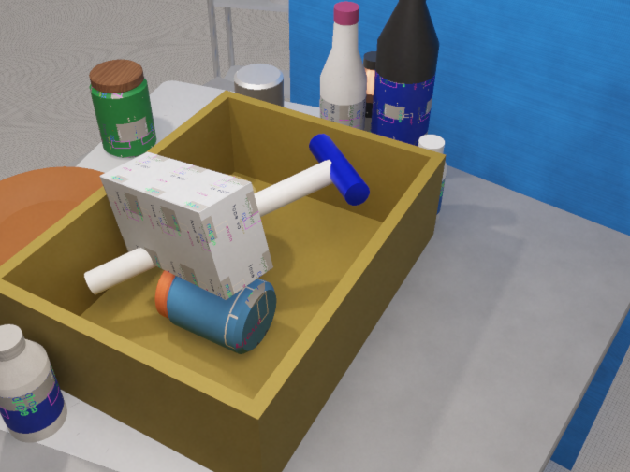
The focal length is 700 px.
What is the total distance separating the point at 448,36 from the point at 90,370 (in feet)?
2.546

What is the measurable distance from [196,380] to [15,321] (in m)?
0.208

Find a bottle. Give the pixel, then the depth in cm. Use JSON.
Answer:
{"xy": [22, 385], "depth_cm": 59.9}

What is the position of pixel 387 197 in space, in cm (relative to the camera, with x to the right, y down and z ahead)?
(8.8, -4.7, 85.9)

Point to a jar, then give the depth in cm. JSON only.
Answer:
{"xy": [216, 314], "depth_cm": 68.4}

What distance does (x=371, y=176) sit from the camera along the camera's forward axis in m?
0.851

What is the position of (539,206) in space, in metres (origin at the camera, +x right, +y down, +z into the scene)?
(0.293, -0.039, 0.920)

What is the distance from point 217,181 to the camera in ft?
2.099

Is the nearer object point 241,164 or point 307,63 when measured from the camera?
point 241,164

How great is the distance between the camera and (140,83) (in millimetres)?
940

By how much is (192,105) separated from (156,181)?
466 millimetres

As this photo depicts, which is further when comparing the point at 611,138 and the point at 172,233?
the point at 611,138

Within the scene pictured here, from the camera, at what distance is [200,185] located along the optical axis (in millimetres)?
640

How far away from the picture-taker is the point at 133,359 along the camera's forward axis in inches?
22.65

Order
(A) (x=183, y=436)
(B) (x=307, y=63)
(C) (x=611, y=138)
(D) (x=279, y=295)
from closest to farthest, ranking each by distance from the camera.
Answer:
(A) (x=183, y=436)
(D) (x=279, y=295)
(C) (x=611, y=138)
(B) (x=307, y=63)

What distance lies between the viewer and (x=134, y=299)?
78.3 cm

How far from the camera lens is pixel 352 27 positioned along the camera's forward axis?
83.5cm

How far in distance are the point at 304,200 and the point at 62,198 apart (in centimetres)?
31.8

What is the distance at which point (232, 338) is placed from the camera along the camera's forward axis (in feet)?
2.239

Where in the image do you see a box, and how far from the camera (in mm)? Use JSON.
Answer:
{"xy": [190, 221], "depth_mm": 614}
